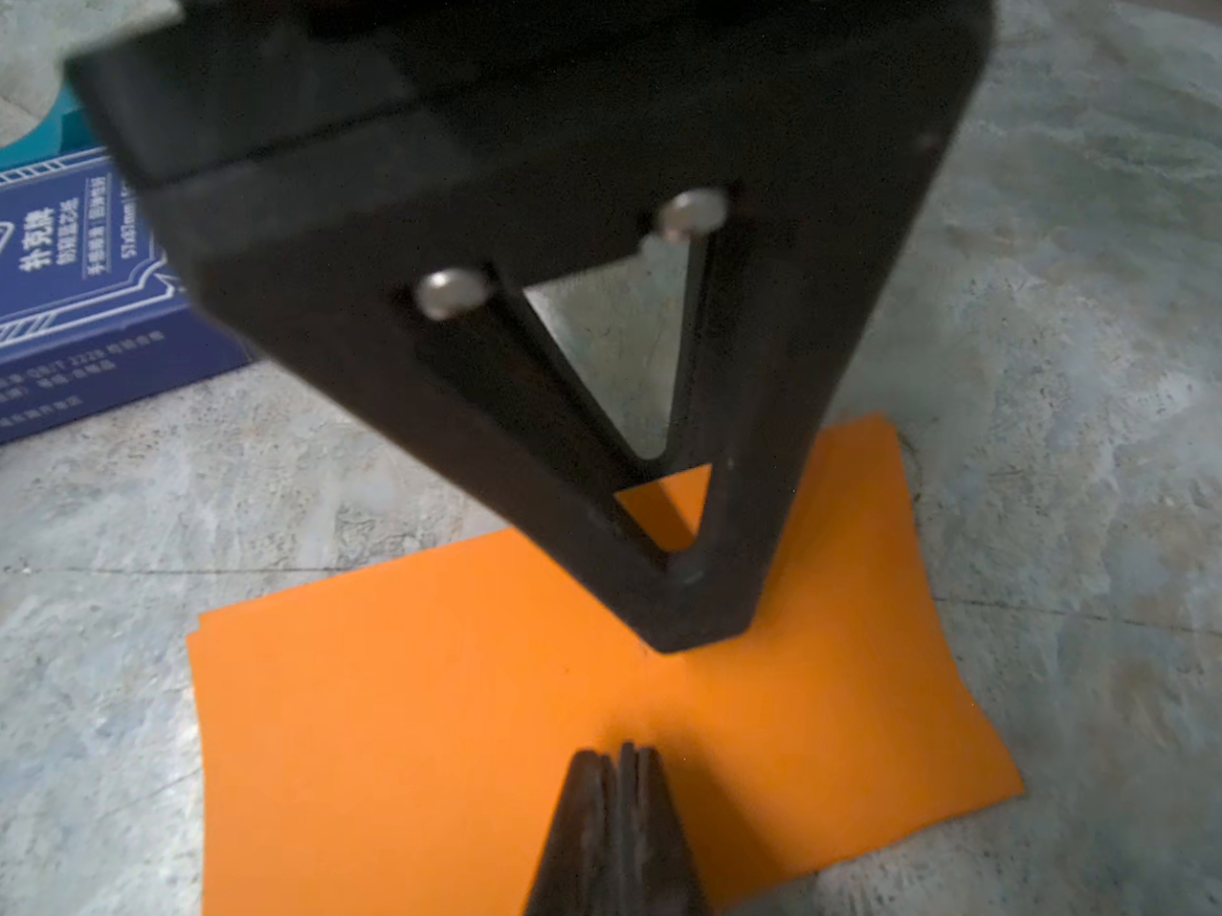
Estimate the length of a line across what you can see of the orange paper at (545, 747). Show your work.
Actual size ≈ 11.8 cm
Opposite edges: (206, 848), (939, 630)
Apparent size = √((939 - 206)² + (848 - 630)²) = 765 px
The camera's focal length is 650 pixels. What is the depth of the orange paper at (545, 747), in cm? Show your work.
Distance from the camera = focal length × actual size / apparent size = 650 × 11.8 / 765 = 10.0 cm
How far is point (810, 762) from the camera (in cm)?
9.8
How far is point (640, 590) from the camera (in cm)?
8.7
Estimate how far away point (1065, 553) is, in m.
0.12
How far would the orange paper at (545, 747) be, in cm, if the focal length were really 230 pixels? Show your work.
Distance from the camera = focal length × actual size / apparent size = 230 × 11.8 / 765 = 3.5 cm
